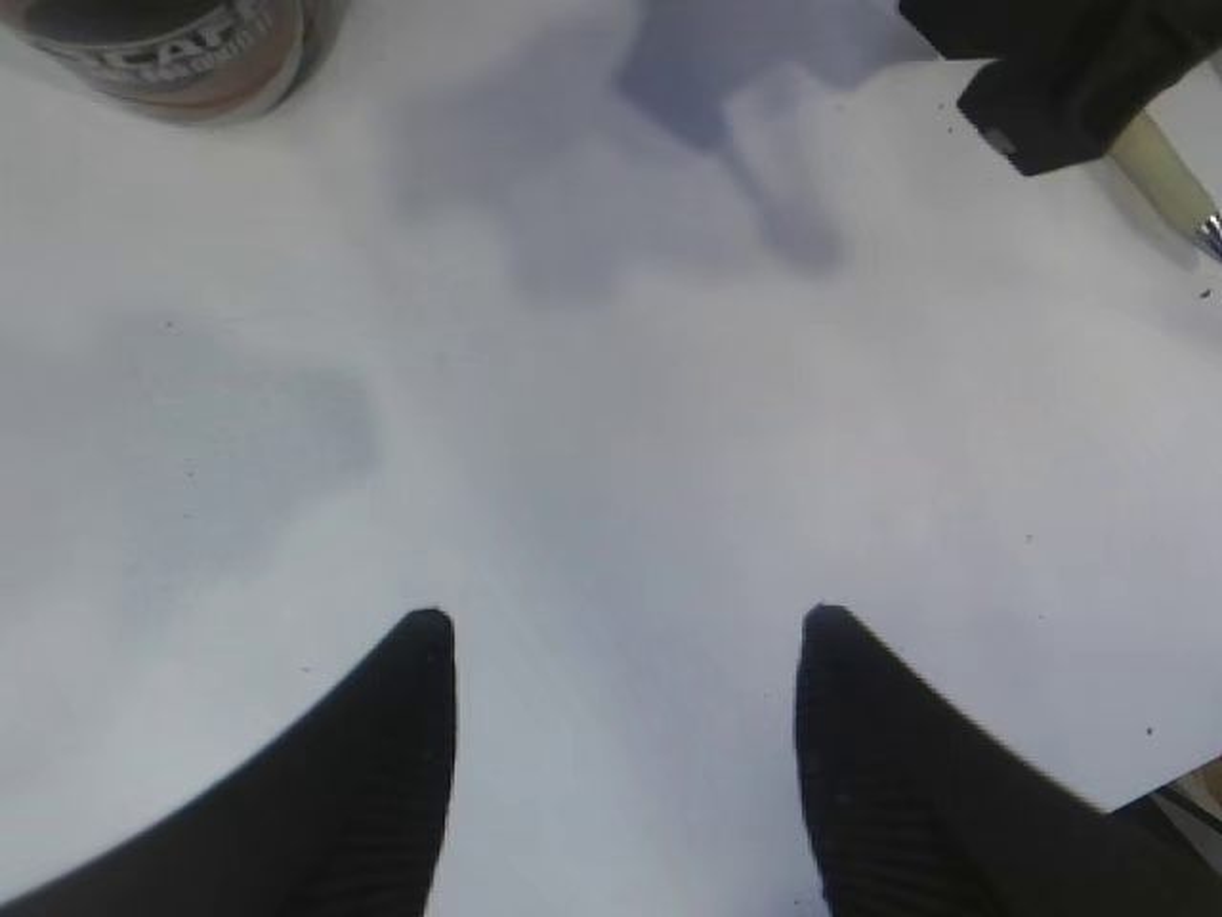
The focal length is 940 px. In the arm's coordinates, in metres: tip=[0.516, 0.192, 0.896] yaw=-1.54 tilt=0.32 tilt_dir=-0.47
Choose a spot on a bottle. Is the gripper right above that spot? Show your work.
Bottle: at (184, 62)
Spot straight below the gripper: (546, 510)
Error right in the image ≈ -0.071 m
Error up in the image ≈ 0.094 m
Image right, in the arm's axes = (cos(yaw), sin(yaw)) = (cos(-1.54), sin(-1.54)) = (0.031, -1.000)
Image up, in the arm's axes = (-sin(yaw), cos(yaw)) = (1.000, 0.031)
Move = error right × image right + error up × image up = -0.071 × (0.031, -1.000) + 0.094 × (1.000, 0.031) = (0.092, 0.074) m
Goal = tip + move = (0.516, 0.192) + (0.092, 0.074) = (0.608, 0.266) m
Distance to move = √(0.092² + 0.074²) = 0.118 m
Lined up (within 0.02 m)? 0.118 ≥ 0.02, so no
